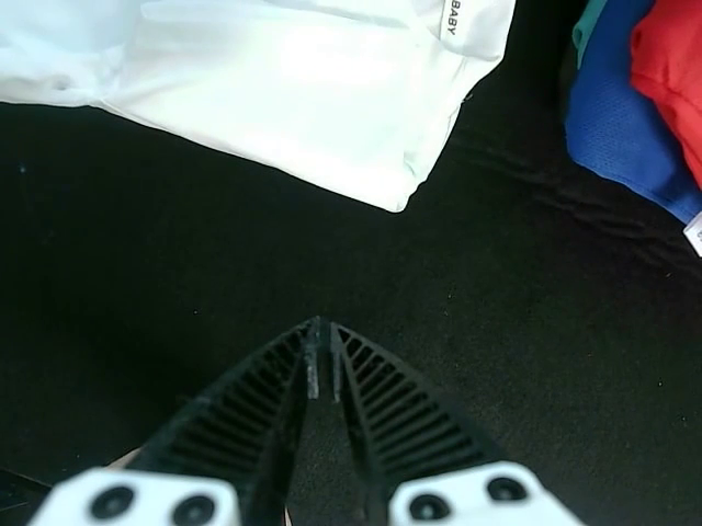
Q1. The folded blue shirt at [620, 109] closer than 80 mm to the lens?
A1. No

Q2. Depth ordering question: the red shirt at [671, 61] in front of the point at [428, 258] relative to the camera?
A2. Yes

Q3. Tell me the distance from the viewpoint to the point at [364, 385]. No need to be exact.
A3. 106 mm

